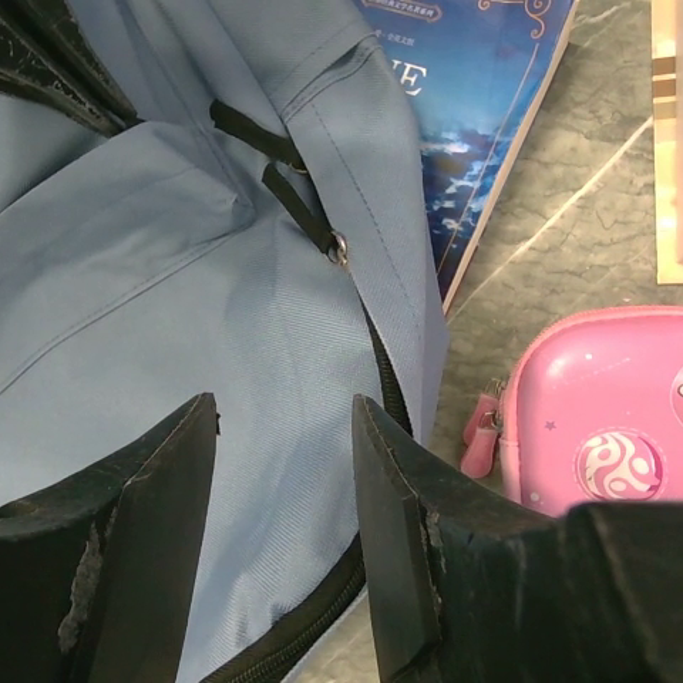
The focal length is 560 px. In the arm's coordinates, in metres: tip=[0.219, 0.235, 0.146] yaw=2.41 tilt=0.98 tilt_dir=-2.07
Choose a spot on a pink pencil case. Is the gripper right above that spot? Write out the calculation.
Pink pencil case: at (621, 406)
Where the gripper would land: (340, 399)
Error right in the picture: about 0.100 m
Error up in the picture: about -0.002 m
Picture right, in the arm's axes = (cos(yaw), sin(yaw)) = (cos(2.41), sin(2.41)) = (-0.744, 0.668)
Picture up, in the arm's axes = (-sin(yaw), cos(yaw)) = (-0.668, -0.744)
Move = error right * picture right + error up * picture up = 0.100 * (-0.744, 0.668) + (-0.002) * (-0.668, -0.744) = (-0.073, 0.068) m
New position = tip + move = (0.219, 0.235) + (-0.073, 0.068) = (0.146, 0.303) m
Distance to move = sqrt((-0.073)^2 + 0.068^2) = 0.100 m
Lined up (within 0.02 m)? 0.100 >= 0.02, so no
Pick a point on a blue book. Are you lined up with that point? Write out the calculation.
Blue book: at (475, 63)
Where the gripper would land: (340, 399)
Error right in the picture: about 0.049 m
Error up in the picture: about 0.145 m
Picture right, in the arm's axes = (cos(yaw), sin(yaw)) = (cos(2.41), sin(2.41)) = (-0.744, 0.668)
Picture up, in the arm's axes = (-sin(yaw), cos(yaw)) = (-0.668, -0.744)
Move = error right * picture right + error up * picture up = 0.049 * (-0.744, 0.668) + 0.145 * (-0.668, -0.744) = (-0.133, -0.075) m
New position = tip + move = (0.219, 0.235) + (-0.133, -0.075) = (0.086, 0.160) m
Distance to move = sqrt((-0.133)^2 + (-0.075)^2) = 0.153 m
Lined up (within 0.02 m)? 0.153 >= 0.02, so no
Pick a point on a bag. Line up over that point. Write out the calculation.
Bag: at (51, 278)
Where the gripper would land: (340, 399)
Error right in the picture: about -0.144 m
Error up in the picture: about 0.055 m
Picture right, in the arm's axes = (cos(yaw), sin(yaw)) = (cos(2.41), sin(2.41)) = (-0.744, 0.668)
Picture up, in the arm's axes = (-sin(yaw), cos(yaw)) = (-0.668, -0.744)
Move = error right * picture right + error up * picture up = -0.144 * (-0.744, 0.668) + 0.055 * (-0.668, -0.744) = (0.070, -0.137) m
New position = tip + move = (0.219, 0.235) + (0.070, -0.137) = (0.289, 0.098) m
Distance to move = sqrt(0.070^2 + (-0.137)^2) = 0.154 m
Lined up before moving (within 0.02 m)? 0.154 >= 0.02, so no
